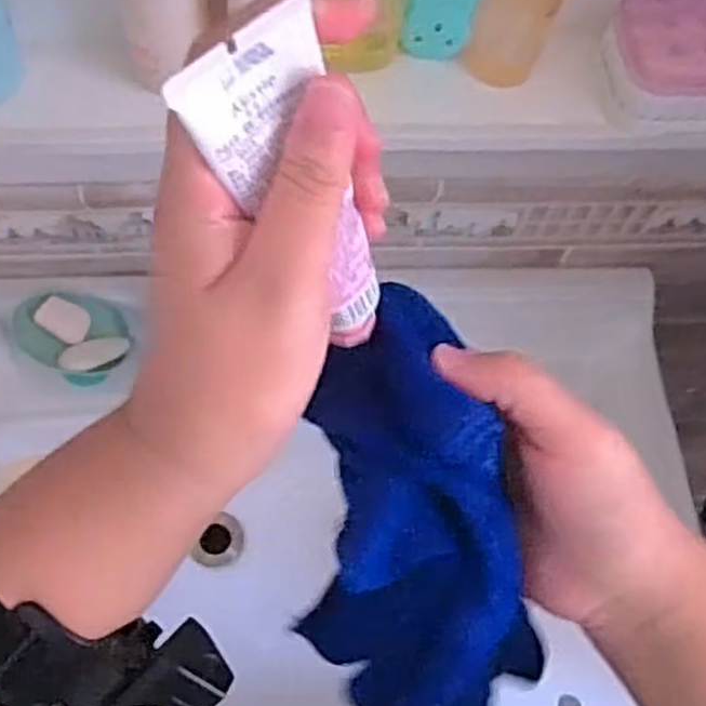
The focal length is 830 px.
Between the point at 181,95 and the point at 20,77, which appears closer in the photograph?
the point at 181,95

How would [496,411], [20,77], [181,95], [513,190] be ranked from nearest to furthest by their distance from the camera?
1. [181,95]
2. [496,411]
3. [20,77]
4. [513,190]

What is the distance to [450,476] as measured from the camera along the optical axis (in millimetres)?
309

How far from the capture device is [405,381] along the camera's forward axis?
0.31 m

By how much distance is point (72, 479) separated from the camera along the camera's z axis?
0.865ft

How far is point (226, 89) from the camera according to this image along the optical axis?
22.5cm

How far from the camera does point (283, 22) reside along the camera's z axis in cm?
22.6

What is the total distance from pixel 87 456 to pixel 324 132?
0.13m

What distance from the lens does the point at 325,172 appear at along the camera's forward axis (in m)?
0.24

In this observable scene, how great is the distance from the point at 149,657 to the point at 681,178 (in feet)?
2.17

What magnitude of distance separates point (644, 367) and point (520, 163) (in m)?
0.26

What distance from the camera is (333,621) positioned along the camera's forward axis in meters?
0.39

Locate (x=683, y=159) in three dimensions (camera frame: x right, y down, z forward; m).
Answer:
(0.277, -0.160, 0.764)

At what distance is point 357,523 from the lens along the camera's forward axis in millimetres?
325

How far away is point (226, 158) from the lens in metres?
0.24

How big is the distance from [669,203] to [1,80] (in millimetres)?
578

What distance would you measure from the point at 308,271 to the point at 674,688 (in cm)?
21.6

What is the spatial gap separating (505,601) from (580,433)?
75 mm

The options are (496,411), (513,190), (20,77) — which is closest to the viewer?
(496,411)

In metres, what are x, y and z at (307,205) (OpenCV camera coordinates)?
(-0.014, -0.041, 0.241)

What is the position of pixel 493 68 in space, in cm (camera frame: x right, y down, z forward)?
(8.5, -17.6, 55.6)

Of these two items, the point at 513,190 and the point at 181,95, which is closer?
the point at 181,95
